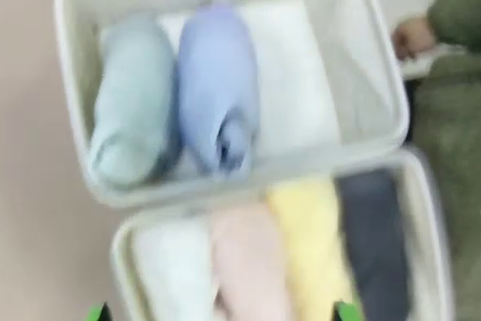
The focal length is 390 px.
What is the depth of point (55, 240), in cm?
43.6
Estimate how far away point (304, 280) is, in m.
0.374
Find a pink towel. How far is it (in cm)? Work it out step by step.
Location: (246, 235)
Opposite edges: (223, 301), (286, 288)
Apparent size = sqrt((286 - 223)^2 + (301 - 288)^2) = 64 px
Actual size: about 6.2 cm
Depth = focal length * actual size / apparent size = 390 * 6.2 / 64 = 37.8 cm
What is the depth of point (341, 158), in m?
0.311
